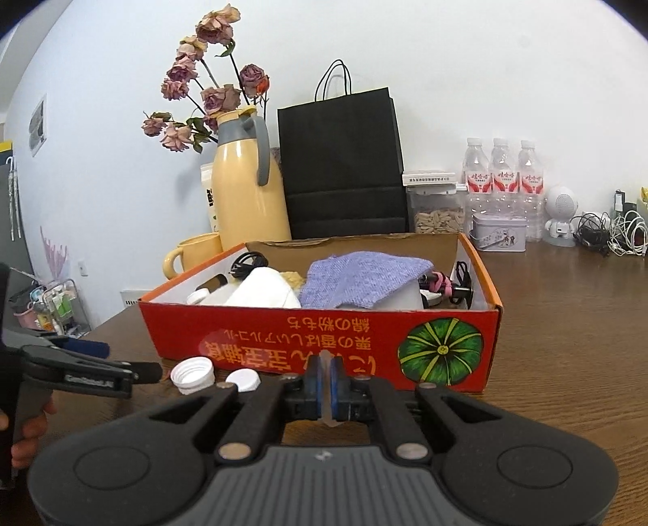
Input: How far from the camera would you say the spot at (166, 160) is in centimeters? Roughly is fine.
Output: 82 cm from the camera.
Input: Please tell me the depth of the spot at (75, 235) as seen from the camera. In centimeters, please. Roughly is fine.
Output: Somewhere near 116 cm.
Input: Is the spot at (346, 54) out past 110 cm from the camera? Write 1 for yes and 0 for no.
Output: 0
